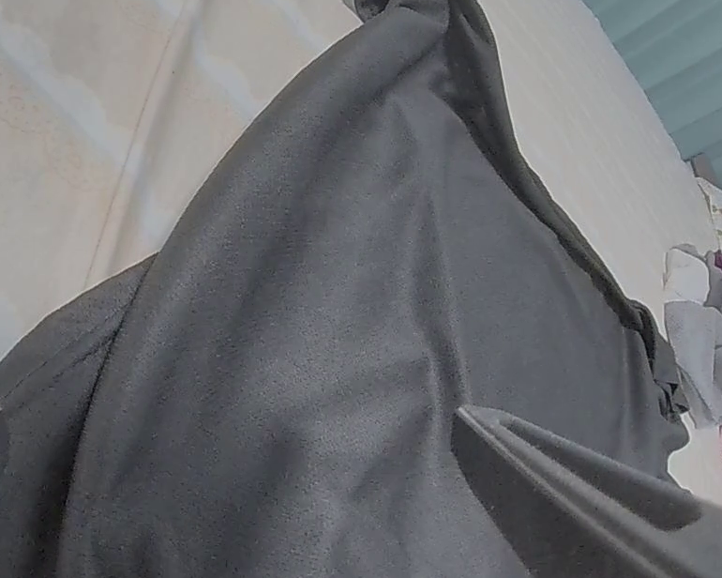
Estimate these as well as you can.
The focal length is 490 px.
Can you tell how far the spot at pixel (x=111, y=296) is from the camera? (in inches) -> 5.3
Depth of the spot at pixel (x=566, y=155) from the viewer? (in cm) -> 48.4
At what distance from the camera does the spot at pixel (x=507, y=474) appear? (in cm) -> 8.7
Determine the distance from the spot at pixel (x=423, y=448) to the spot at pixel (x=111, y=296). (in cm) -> 14.3
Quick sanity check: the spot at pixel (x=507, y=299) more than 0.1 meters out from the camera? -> Yes
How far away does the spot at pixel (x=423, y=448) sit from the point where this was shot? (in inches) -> 8.4
